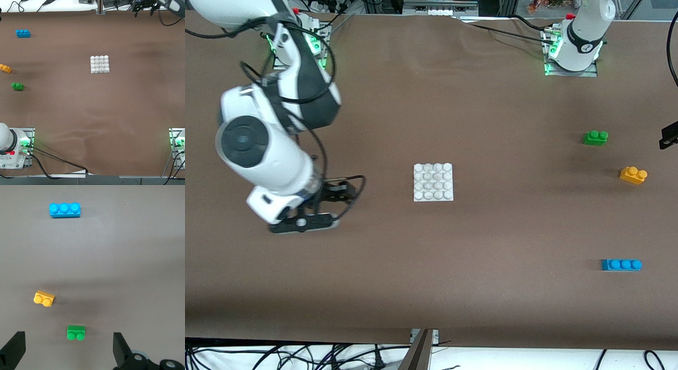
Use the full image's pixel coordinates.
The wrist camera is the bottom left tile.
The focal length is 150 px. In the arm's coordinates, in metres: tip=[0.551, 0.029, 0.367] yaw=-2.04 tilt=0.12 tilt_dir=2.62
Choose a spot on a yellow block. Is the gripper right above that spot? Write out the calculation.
Yellow block: at (44, 298)
Going straight down, the gripper lands at: (77, 275)
Offset right in the picture ≈ -0.111 m
Offset up in the picture ≈ -0.069 m
Picture right, in the arm's axes = (cos(yaw), sin(yaw)) = (cos(-2.04), sin(-2.04)) = (-0.452, -0.892)
Picture up, in the arm's axes = (-sin(yaw), cos(yaw)) = (0.892, -0.452)
Move = offset right * picture right + offset up * picture up = -0.111 * (-0.452, -0.892) + (-0.069) * (0.892, -0.452) = (-0.011, 0.130) m
Goal = tip + move = (0.551, 0.029) + (-0.011, 0.130) = (0.540, 0.159) m
Distance to move = sqrt((-0.011)^2 + 0.130^2) = 0.130 m
Lined up (within 0.02 m)? 0.130 >= 0.02, so no
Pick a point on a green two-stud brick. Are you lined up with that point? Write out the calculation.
Green two-stud brick: at (76, 332)
Going straight down, the gripper lands at: (77, 275)
Offset right in the picture ≈ -0.007 m
Offset up in the picture ≈ -0.197 m
Picture right, in the arm's axes = (cos(yaw), sin(yaw)) = (cos(-2.04), sin(-2.04)) = (-0.452, -0.892)
Picture up, in the arm's axes = (-sin(yaw), cos(yaw)) = (0.892, -0.452)
Move = offset right * picture right + offset up * picture up = -0.007 * (-0.452, -0.892) + (-0.197) * (0.892, -0.452) = (-0.173, 0.095) m
Goal = tip + move = (0.551, 0.029) + (-0.173, 0.095) = (0.378, 0.124) m
Distance to move = sqrt((-0.173)^2 + 0.095^2) = 0.197 m
Lined up (within 0.02 m)? 0.197 >= 0.02, so no
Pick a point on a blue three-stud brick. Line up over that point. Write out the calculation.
Blue three-stud brick: at (64, 210)
Going straight down, the gripper lands at: (77, 275)
Offset right in the picture ≈ -0.031 m
Offset up in the picture ≈ 0.206 m
Picture right, in the arm's axes = (cos(yaw), sin(yaw)) = (cos(-2.04), sin(-2.04)) = (-0.452, -0.892)
Picture up, in the arm's axes = (-sin(yaw), cos(yaw)) = (0.892, -0.452)
Move = offset right * picture right + offset up * picture up = -0.031 * (-0.452, -0.892) + 0.206 * (0.892, -0.452) = (0.198, -0.065) m
Goal = tip + move = (0.551, 0.029) + (0.198, -0.065) = (0.749, -0.036) m
Distance to move = sqrt(0.198^2 + (-0.065)^2) = 0.208 m
Already lined up (within 0.02 m)? 0.208 >= 0.02, so no
